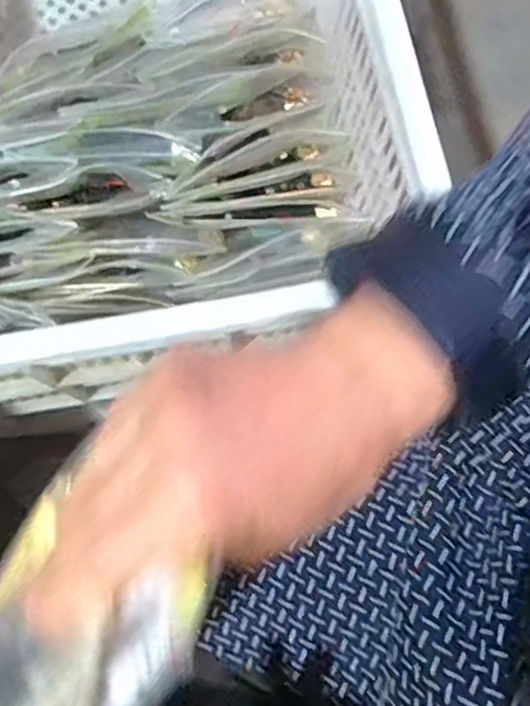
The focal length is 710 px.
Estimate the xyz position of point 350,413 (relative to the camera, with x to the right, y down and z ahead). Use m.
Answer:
(0.029, 0.020, 0.241)

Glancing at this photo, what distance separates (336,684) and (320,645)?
0.02 meters

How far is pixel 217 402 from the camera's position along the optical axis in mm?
230

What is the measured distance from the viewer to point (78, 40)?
619mm

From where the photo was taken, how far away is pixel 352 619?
429 mm

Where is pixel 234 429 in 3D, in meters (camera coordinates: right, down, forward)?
(-0.010, 0.024, 0.225)

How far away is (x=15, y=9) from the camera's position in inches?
30.41

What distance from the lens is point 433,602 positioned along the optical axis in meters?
0.37

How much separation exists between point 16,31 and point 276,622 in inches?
26.69

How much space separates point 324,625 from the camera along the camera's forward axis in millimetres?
434

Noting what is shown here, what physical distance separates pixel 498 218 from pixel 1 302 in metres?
0.39

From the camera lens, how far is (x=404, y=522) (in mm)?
431

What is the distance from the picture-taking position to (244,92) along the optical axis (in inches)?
22.52

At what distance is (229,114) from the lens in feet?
2.04

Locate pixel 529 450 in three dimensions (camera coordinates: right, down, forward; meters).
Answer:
(0.151, 0.055, 0.408)
